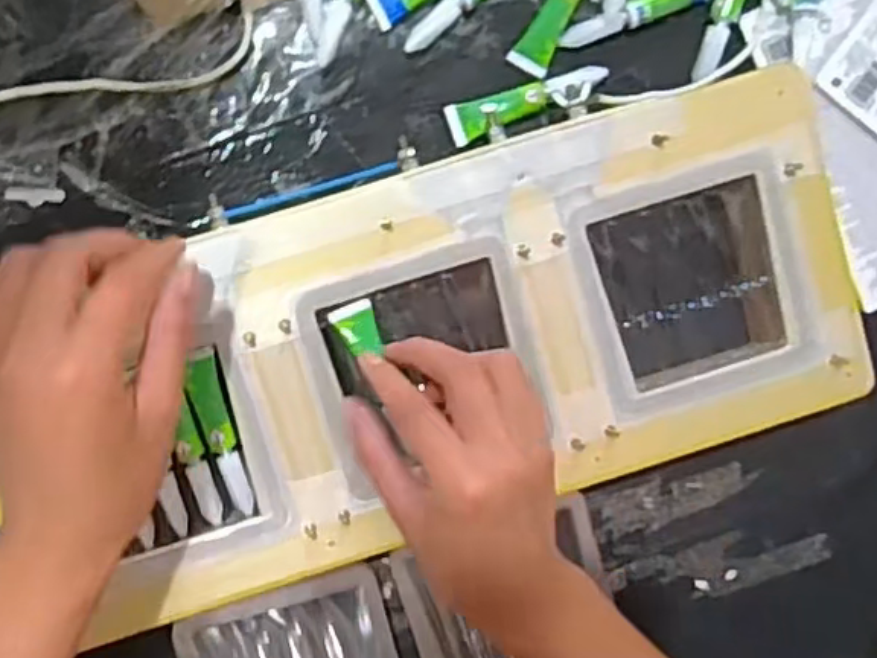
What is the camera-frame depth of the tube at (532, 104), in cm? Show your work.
Edges: (445, 121), (608, 74)
Real span across the view ≈ 8.5 cm
Span in pixels = √((608 − 445)² + (121 − 74)²) = 170 px
Focal length ≈ 890 px
Distance from the camera = focal length × real span / span in pixels = 890 × 8.5 / 170 = 44.5 cm
